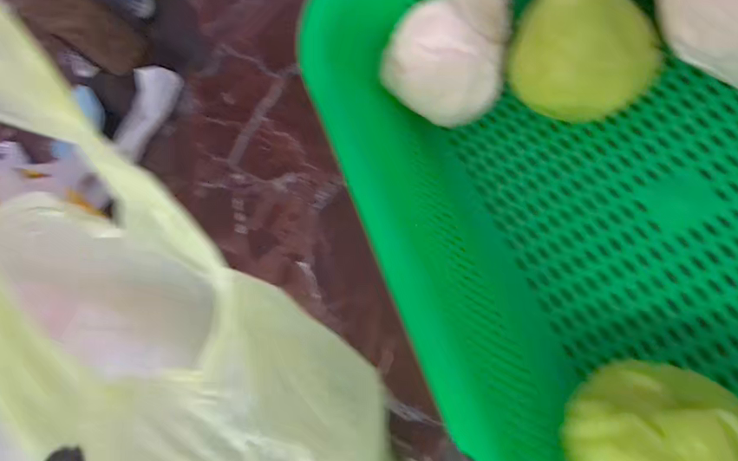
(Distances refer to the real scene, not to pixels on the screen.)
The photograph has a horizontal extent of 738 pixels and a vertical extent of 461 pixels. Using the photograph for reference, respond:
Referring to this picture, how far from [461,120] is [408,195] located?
0.076 meters

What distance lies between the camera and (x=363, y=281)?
39.9 cm

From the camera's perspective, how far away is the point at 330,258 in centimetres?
41.1

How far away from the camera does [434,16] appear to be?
34.0cm

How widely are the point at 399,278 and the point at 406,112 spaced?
13.2 cm

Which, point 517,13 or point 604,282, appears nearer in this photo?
point 604,282

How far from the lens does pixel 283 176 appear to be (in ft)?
1.447

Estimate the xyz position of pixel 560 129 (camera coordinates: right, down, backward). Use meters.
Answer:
(0.109, -0.058, -0.369)

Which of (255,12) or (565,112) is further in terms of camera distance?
(255,12)

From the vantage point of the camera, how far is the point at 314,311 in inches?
16.02

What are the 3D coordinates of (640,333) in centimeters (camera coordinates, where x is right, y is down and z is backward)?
(13.0, 4.4, -33.4)

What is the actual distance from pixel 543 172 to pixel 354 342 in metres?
0.151

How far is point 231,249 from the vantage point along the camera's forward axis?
0.443 meters

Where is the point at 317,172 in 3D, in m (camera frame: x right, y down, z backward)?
(-0.040, -0.040, -0.432)

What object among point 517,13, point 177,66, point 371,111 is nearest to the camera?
point 371,111

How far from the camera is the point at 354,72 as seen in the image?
13.80 inches

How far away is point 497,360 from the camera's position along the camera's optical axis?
1.022 feet

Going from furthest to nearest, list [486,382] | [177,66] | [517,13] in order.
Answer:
[177,66] → [517,13] → [486,382]

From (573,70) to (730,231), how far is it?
103 millimetres

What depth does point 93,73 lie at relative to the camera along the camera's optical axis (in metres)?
0.547

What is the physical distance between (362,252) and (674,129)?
0.615ft

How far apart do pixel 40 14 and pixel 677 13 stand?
44.6 centimetres
